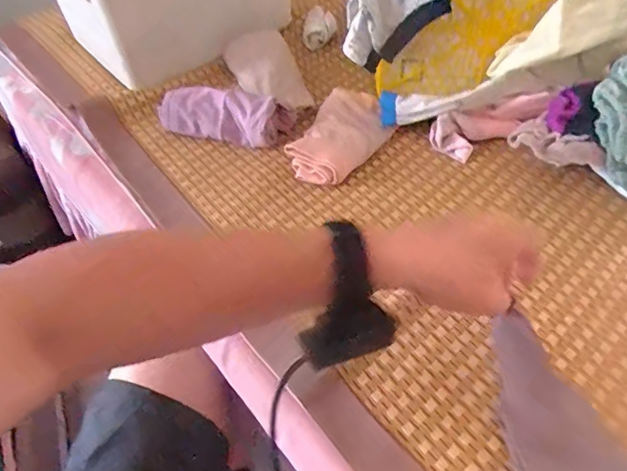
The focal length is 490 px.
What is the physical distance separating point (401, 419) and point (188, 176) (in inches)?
16.25

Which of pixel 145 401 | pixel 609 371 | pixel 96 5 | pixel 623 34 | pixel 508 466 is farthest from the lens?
pixel 96 5

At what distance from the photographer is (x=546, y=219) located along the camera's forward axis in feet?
1.816

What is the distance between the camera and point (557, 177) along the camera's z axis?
0.601 metres

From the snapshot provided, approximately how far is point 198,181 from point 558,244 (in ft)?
1.444

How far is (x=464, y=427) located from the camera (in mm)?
413

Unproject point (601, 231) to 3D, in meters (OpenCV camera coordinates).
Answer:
(0.314, -0.005, 0.542)

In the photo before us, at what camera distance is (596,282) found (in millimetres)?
502

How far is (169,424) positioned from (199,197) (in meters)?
0.280

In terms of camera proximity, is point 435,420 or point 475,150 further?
point 475,150

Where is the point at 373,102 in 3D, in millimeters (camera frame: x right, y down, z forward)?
(83, -184, 683)

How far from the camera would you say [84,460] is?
0.488m

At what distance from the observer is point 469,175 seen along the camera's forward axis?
61.3cm

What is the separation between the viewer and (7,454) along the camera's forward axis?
1.988 feet

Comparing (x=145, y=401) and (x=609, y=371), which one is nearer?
(x=609, y=371)

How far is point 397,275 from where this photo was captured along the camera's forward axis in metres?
0.340

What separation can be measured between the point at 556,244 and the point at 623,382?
0.510 feet

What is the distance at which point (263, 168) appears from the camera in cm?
65.4

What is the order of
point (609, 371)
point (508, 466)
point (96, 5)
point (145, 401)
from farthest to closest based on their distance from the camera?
point (96, 5)
point (145, 401)
point (609, 371)
point (508, 466)

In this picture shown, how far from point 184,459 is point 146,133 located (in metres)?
0.446

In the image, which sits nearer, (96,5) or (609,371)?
(609,371)

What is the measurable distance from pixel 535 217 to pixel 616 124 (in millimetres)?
122

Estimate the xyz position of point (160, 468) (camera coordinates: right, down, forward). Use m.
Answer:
(-0.147, 0.224, 0.473)
